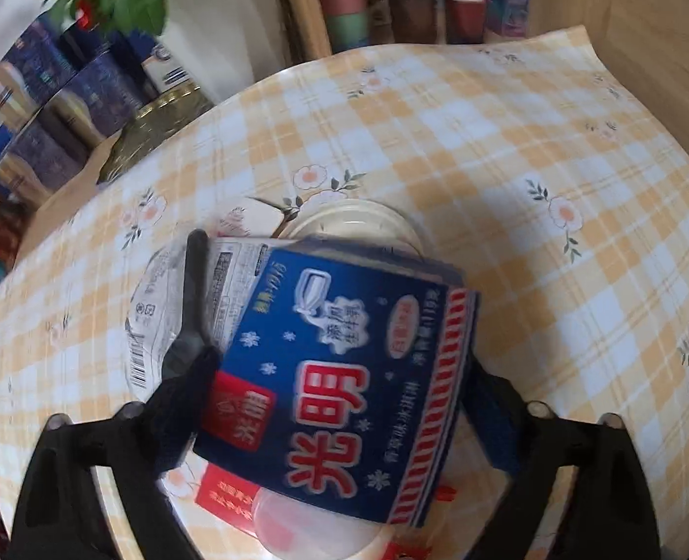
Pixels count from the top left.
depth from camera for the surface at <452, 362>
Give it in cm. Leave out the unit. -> 8.6
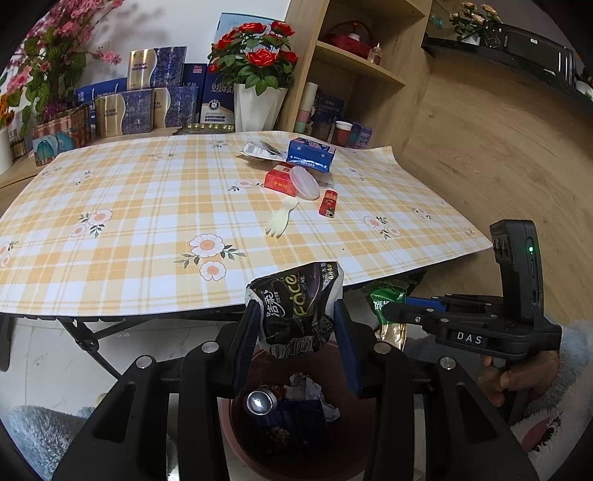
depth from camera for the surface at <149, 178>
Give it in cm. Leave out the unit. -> 32.3
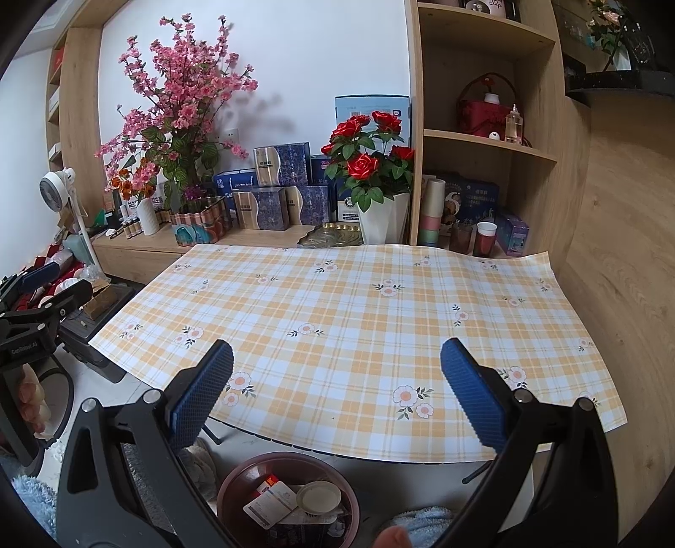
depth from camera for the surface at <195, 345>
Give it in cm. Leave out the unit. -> 45.1
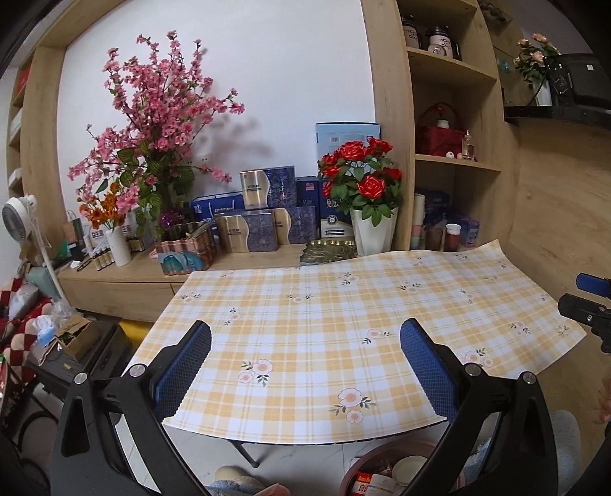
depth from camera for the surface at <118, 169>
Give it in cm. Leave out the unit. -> 72.5
